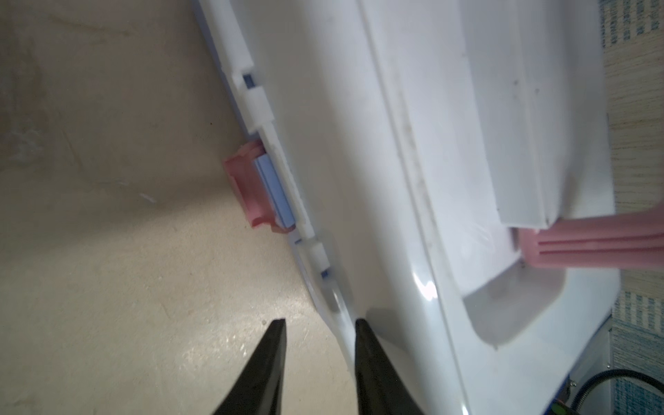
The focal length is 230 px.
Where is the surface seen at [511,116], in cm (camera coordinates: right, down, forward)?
(5.8, -2.4, 6.9)

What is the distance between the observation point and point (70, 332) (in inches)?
5.17

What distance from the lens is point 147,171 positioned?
14.2 centimetres

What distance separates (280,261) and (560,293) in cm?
15.3

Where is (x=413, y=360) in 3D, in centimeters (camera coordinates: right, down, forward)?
(2.9, 4.6, 7.1)

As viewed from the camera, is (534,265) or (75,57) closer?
(534,265)

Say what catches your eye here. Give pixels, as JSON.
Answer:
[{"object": "pink latch", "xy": [248, 191]}]

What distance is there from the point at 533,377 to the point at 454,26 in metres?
0.121

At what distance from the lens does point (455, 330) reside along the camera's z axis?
69mm

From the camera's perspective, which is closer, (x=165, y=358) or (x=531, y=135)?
(x=531, y=135)

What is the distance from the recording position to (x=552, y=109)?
0.070 m

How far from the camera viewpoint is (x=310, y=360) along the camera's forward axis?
19.5cm

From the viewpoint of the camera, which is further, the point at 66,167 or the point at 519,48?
the point at 66,167

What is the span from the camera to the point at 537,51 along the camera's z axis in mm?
68

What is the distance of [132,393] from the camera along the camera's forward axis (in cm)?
14.5

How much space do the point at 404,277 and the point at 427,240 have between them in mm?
11

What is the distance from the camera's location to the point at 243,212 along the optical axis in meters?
0.164
